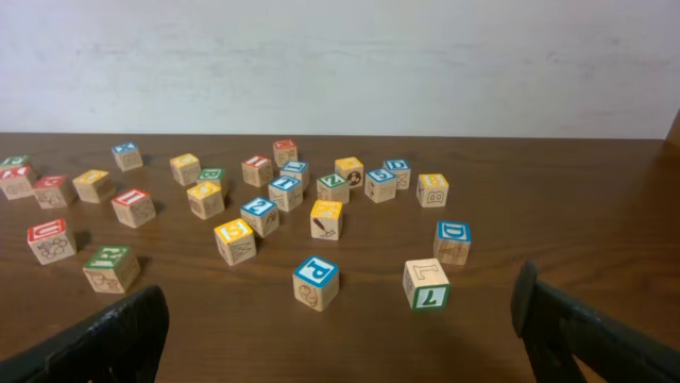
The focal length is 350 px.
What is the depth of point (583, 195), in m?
0.447
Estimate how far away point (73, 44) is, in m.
0.553
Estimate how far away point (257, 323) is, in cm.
28.4
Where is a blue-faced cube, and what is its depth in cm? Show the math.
Position in the image: (315, 276)
Edges: (303, 303), (328, 261)
Size in the image = √((328 − 303)² + (303 − 261)²) = 49 px
Real size ≈ 4.2 cm
Depth = focal length × real size / size in the image = 350 × 4.2 / 49 = 30.0 cm
